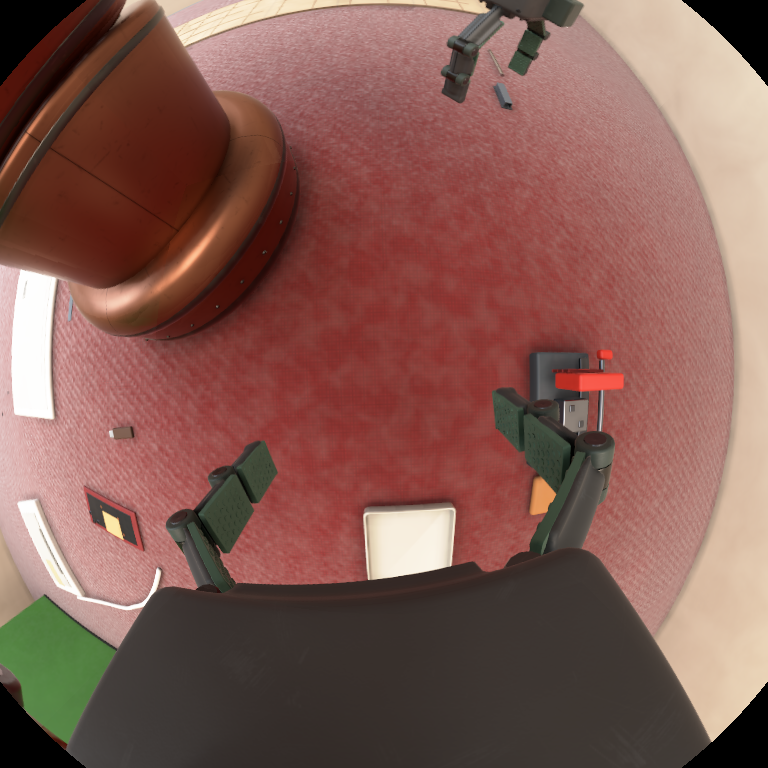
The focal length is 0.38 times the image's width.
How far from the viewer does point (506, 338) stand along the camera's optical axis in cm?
50.6

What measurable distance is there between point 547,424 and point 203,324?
528 mm

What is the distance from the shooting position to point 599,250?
1.634 ft

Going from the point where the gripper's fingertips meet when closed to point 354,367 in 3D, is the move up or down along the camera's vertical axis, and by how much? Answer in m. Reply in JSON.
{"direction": "up", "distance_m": 0.059}

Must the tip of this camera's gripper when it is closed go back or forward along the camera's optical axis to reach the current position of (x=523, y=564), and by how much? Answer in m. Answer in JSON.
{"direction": "back", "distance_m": 0.130}

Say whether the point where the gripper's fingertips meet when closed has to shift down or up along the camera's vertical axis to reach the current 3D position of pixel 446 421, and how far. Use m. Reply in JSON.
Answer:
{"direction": "down", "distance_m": 0.037}

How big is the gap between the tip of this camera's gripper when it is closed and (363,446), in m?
0.36

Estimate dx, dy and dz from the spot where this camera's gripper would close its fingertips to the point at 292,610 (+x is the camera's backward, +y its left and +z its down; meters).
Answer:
(0.131, 0.012, 0.007)

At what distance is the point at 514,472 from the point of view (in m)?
0.52

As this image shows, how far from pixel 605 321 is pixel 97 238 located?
0.88 metres

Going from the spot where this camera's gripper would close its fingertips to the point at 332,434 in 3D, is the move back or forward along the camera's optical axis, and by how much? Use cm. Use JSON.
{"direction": "forward", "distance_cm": 34.3}

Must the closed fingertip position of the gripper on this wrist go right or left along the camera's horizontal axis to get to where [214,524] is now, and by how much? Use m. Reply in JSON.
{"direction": "left", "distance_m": 0.070}

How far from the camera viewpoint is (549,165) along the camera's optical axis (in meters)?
0.48

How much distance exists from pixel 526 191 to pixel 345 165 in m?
0.39

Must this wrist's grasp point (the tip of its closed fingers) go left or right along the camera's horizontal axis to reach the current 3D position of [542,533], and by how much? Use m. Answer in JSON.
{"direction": "right", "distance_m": 0.042}

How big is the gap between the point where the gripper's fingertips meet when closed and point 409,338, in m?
0.36

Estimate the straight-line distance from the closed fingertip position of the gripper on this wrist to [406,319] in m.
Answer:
0.37

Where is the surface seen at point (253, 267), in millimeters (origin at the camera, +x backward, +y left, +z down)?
(-415, 211, -188)

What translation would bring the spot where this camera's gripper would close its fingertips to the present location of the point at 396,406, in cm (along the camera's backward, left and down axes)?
(-34.2, -2.5, 0.9)

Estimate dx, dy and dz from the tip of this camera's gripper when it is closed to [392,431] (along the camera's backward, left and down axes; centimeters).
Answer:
(-34.5, -1.8, 5.4)
